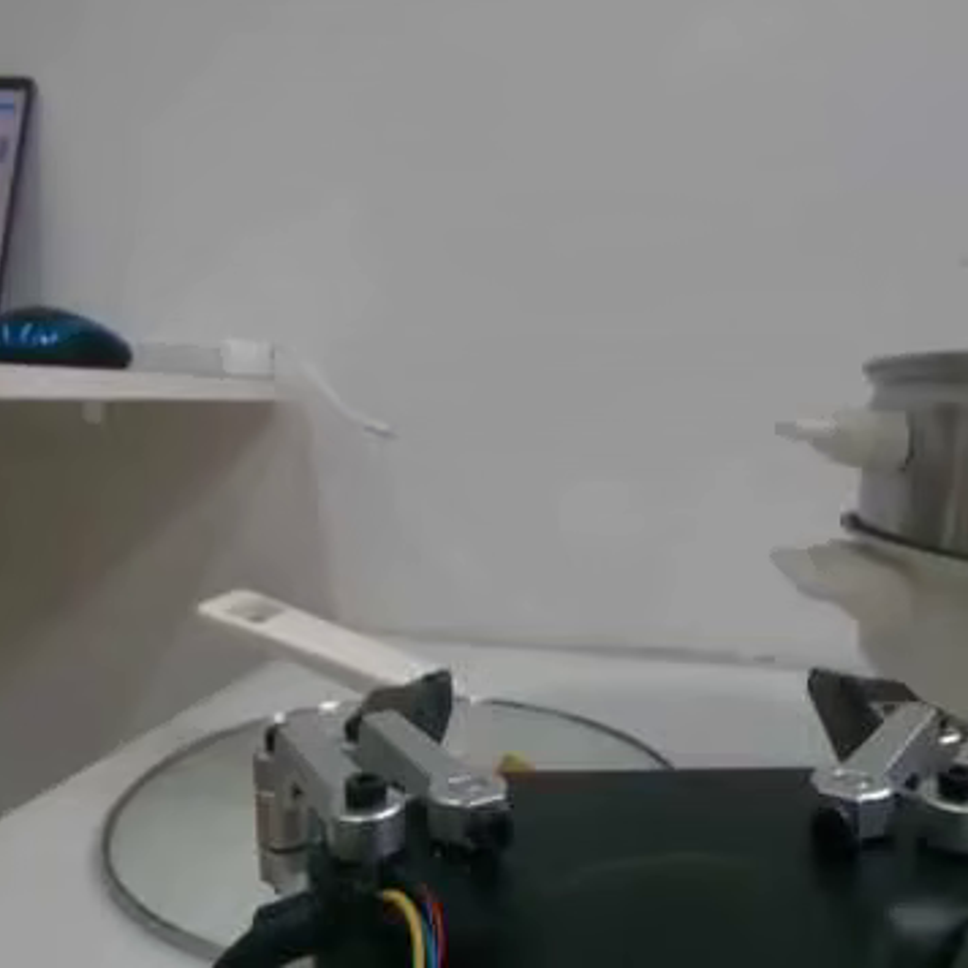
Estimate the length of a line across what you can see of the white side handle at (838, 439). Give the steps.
Real size ~ 5.0 cm
Opposite edges: (789, 439), (909, 439)
Size in pixels = 909 - 789 = 120 px
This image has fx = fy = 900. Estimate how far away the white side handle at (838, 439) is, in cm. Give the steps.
Depth = focal length * real size / size in pixels = 900 * 5.0 / 120 = 37.5 cm
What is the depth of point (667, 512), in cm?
73.1
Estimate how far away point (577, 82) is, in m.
0.711
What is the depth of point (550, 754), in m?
0.515
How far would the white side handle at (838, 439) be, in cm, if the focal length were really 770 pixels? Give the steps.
Depth = focal length * real size / size in pixels = 770 * 5.0 / 120 = 32.1 cm
